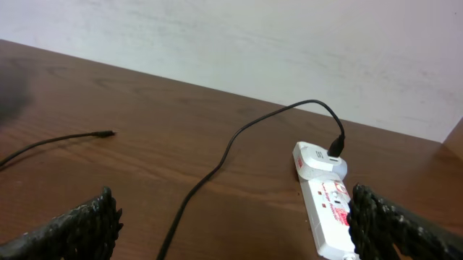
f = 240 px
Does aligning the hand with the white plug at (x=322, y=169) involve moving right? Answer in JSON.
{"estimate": true}
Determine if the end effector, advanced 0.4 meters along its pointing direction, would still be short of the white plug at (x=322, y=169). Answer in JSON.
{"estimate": false}
